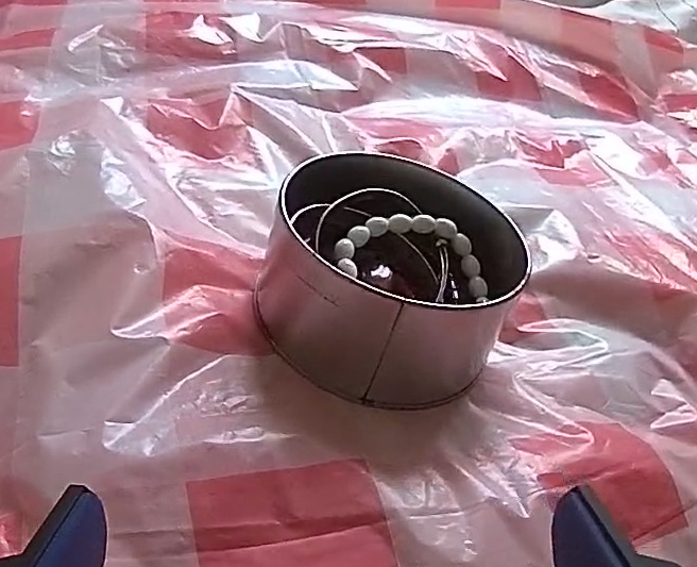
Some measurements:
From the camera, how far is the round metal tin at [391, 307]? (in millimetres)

approximately 209 mm

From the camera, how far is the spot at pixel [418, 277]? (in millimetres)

approximately 266 mm

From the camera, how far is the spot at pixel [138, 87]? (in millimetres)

approximately 336 mm

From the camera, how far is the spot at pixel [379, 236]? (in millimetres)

approximately 268 mm

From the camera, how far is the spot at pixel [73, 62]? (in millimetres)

approximately 339 mm

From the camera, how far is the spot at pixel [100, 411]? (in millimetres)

approximately 197 mm

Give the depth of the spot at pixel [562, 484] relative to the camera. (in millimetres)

approximately 211 mm

